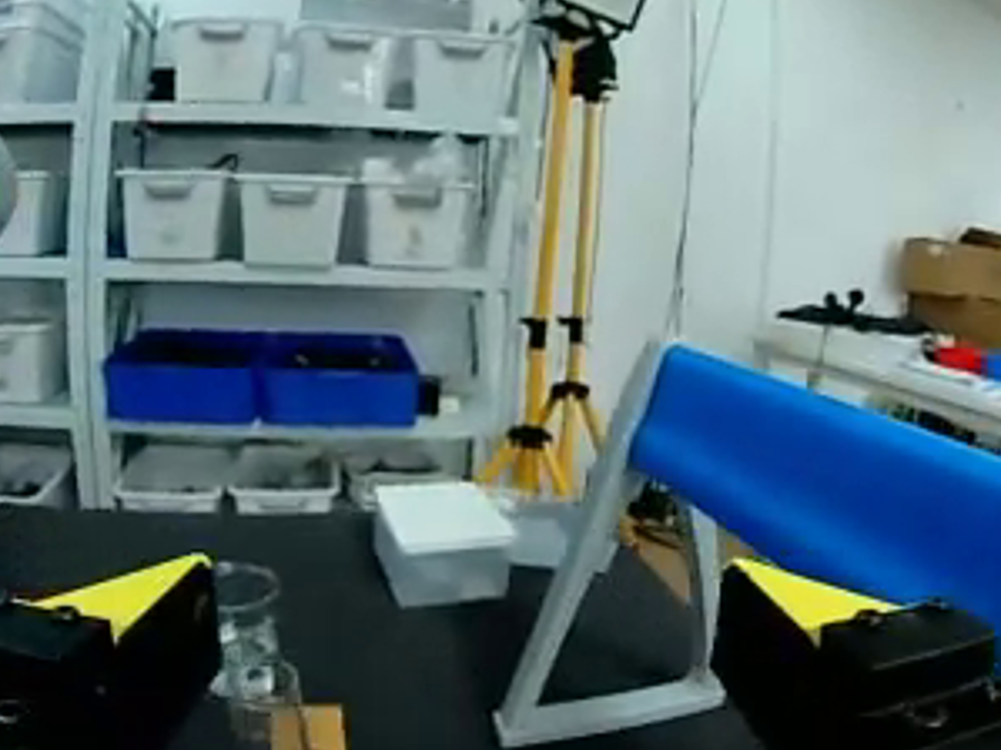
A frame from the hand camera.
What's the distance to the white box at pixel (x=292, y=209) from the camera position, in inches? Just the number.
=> 67.0
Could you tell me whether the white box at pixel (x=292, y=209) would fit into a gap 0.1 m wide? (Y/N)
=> N.
